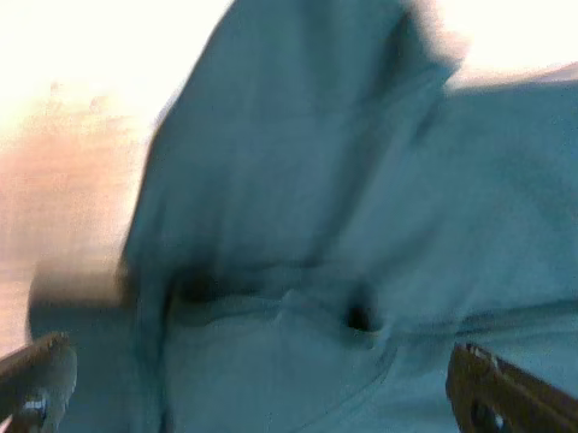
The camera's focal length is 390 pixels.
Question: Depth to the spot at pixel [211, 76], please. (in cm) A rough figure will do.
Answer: 23

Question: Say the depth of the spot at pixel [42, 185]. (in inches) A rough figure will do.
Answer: 8

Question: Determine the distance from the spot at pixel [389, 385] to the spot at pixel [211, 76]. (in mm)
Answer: 251

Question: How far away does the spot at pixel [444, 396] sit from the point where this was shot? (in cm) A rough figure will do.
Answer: 30

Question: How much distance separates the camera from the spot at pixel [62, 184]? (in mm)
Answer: 215

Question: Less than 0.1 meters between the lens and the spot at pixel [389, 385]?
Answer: no

